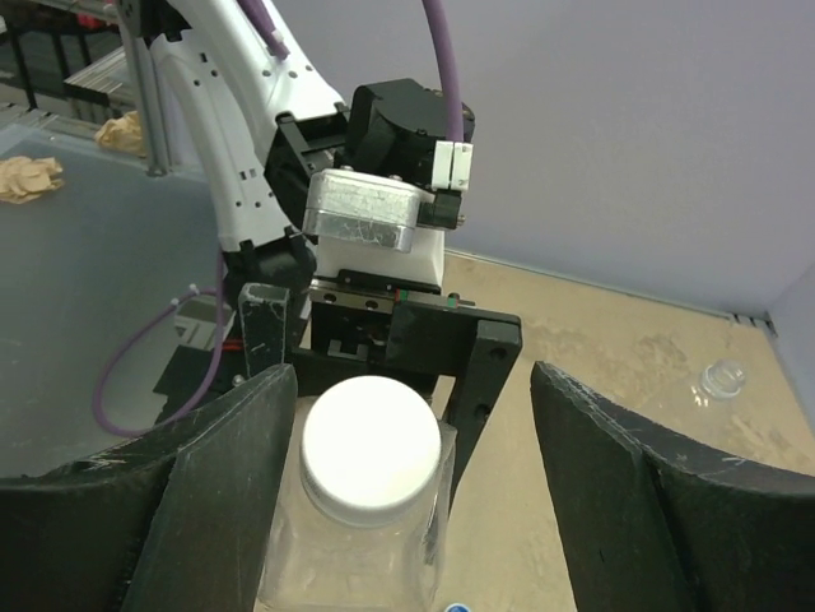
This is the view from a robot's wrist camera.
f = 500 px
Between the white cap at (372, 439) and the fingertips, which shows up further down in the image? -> the white cap at (372, 439)
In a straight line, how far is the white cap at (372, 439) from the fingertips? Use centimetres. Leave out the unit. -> 2.3
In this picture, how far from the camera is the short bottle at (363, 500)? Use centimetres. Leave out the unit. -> 12.9
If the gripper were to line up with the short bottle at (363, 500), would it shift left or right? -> left
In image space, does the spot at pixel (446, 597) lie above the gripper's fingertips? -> no
